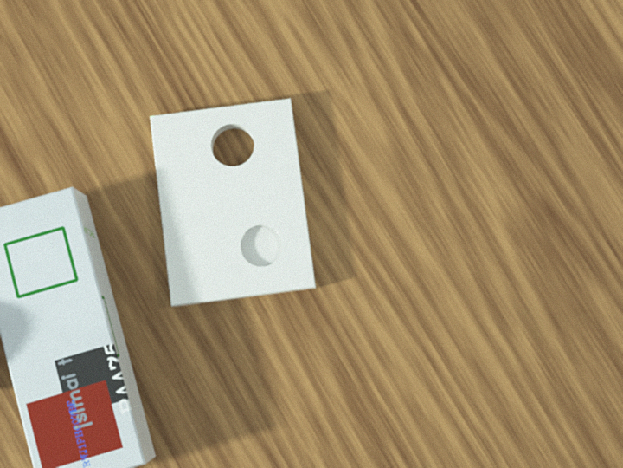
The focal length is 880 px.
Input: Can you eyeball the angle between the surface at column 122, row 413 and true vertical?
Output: about 90°
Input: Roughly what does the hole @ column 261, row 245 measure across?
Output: about 19 millimetres
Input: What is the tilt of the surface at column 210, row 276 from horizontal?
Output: about 0°
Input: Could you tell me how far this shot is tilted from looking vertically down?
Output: about 7°
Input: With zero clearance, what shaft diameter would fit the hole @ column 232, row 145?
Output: about 20 millimetres
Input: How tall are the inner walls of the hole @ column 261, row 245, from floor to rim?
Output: about 3 millimetres
